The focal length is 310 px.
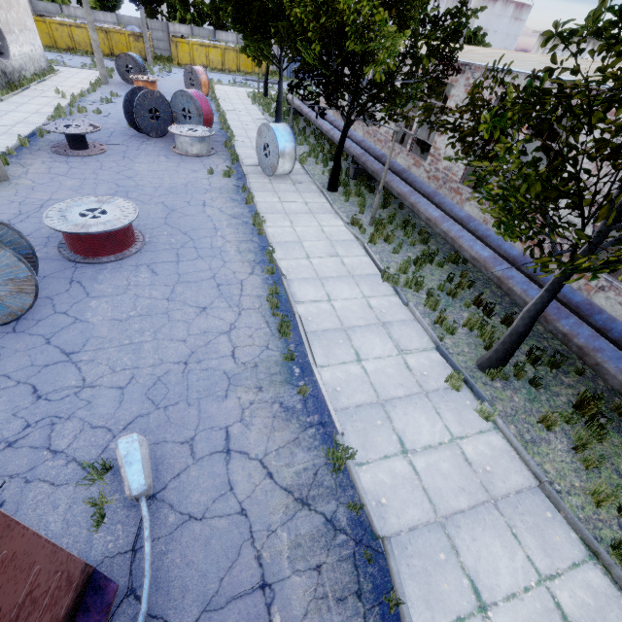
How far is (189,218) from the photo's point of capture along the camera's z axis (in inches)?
405

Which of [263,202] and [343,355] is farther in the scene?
[263,202]

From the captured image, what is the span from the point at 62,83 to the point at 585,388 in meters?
34.2

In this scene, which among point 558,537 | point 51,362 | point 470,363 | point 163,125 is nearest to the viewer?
point 558,537

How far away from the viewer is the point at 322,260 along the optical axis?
30.9ft

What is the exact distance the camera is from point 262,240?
984cm

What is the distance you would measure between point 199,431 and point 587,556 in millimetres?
6034

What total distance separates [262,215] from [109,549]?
974cm

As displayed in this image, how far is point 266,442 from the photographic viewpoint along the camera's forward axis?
5.09 m

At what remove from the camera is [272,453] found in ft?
16.3

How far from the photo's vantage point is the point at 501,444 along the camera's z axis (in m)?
5.62

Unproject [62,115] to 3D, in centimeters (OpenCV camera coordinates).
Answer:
(-1321, -1042, 1655)

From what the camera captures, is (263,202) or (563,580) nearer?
(563,580)

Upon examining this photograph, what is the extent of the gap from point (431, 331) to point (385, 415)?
2687mm

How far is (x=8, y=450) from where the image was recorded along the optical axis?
450cm

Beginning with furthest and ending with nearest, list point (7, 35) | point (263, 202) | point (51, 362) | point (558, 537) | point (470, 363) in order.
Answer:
1. point (7, 35)
2. point (263, 202)
3. point (470, 363)
4. point (51, 362)
5. point (558, 537)

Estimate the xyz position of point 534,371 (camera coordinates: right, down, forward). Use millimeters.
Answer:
(5090, 1386, 7098)

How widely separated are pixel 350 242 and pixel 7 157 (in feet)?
43.4

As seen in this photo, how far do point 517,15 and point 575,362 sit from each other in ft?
362

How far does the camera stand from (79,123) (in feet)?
43.7

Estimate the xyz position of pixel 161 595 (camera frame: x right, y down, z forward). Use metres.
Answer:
(-1.73, 3.30, 3.61)

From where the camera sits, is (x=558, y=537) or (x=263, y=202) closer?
(x=558, y=537)

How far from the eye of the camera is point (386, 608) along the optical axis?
3.77 metres
